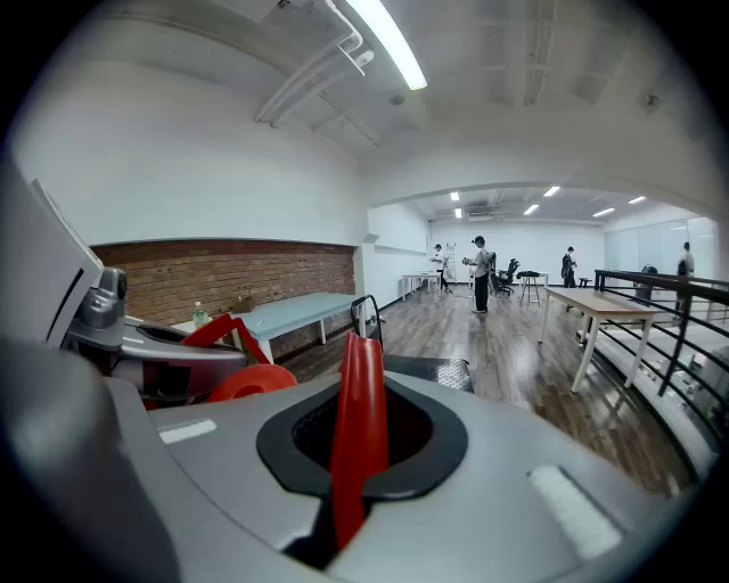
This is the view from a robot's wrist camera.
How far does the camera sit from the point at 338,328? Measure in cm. about 264.6 centimetres
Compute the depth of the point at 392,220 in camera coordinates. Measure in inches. about 157.6 inches
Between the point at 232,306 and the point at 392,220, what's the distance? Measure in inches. about 148.0 inches
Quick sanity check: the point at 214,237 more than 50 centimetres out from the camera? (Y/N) Y
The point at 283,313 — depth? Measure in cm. about 126.8 centimetres
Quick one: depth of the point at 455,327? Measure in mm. about 2588 millimetres
